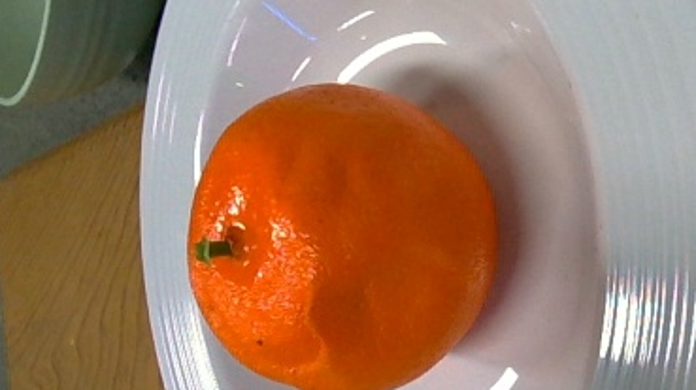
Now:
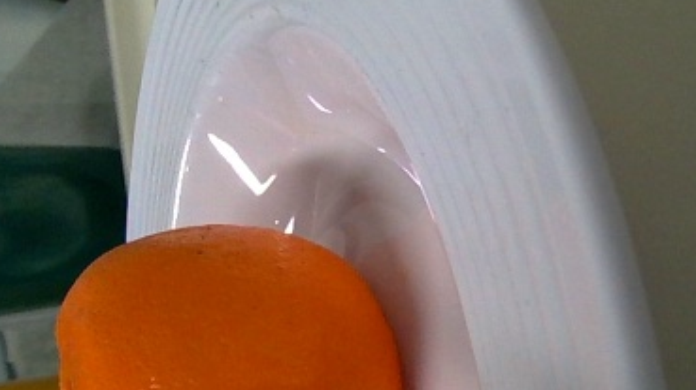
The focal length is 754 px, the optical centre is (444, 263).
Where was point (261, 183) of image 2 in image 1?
out of view
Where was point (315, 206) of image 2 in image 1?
out of view
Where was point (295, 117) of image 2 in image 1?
out of view
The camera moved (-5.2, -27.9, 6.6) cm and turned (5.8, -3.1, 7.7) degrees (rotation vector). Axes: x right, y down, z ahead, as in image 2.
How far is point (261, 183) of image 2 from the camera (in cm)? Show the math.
Same point in image 1: out of view, so can't triangulate
Depth ≈ 18.2 cm
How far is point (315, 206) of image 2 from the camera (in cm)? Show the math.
Same point in image 1: out of view, so can't triangulate
Depth ≈ 17.0 cm
